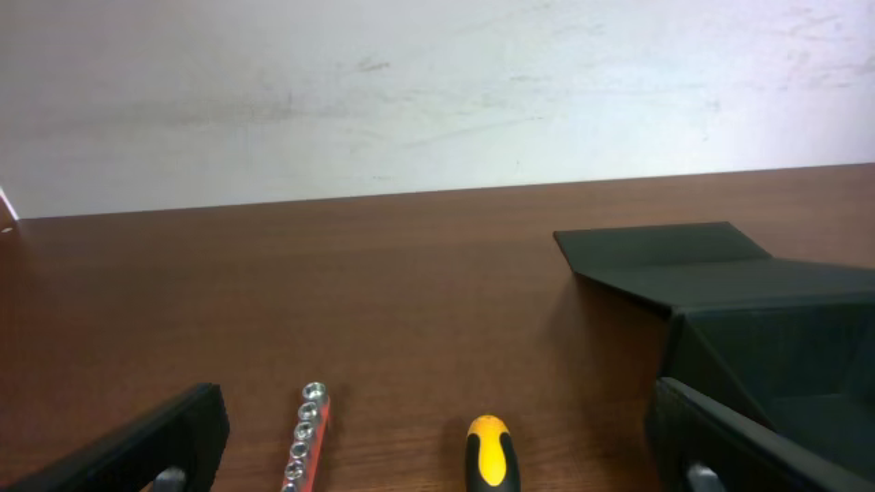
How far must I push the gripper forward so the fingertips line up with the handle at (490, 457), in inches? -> I'd say 3.6 inches.
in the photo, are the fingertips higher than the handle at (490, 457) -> Yes.
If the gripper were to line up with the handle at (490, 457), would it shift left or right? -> Right, judging by the image.
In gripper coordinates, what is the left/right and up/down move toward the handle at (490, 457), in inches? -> You'd move 1.1 inches to the right and 5.1 inches down.
